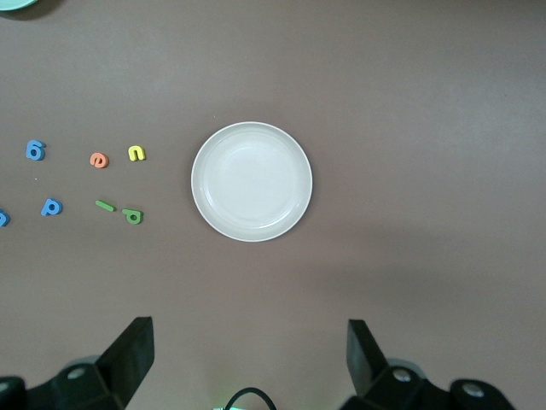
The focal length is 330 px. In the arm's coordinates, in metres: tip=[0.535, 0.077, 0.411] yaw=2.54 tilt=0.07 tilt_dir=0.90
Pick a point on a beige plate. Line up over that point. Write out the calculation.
Beige plate: at (251, 181)
Where the gripper would land: (267, 196)
Gap right in the picture ≈ -0.027 m
Gap up in the picture ≈ 0.027 m
Picture right, in the arm's axes = (cos(yaw), sin(yaw)) = (cos(2.54), sin(2.54)) = (-0.824, 0.566)
Picture up, in the arm's axes = (-sin(yaw), cos(yaw)) = (-0.566, -0.824)
Move = gap right × picture right + gap up × picture up = -0.027 × (-0.824, 0.566) + 0.027 × (-0.566, -0.824) = (0.007, -0.038) m
New position = tip + move = (0.535, 0.077) + (0.007, -0.038) = (0.542, 0.039) m
Distance to move = √(0.007² + (-0.038)²) = 0.039 m
Lined up before the move (within 0.02 m)? 0.039 ≥ 0.02, so no
